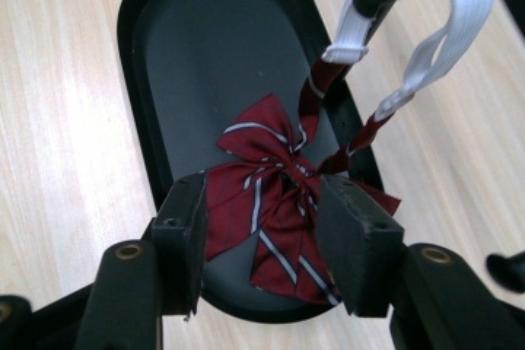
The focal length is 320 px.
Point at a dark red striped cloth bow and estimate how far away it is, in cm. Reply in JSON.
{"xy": [263, 188], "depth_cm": 23.8}
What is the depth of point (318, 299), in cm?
20.8
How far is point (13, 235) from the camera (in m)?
0.25
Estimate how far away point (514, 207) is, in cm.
24.4
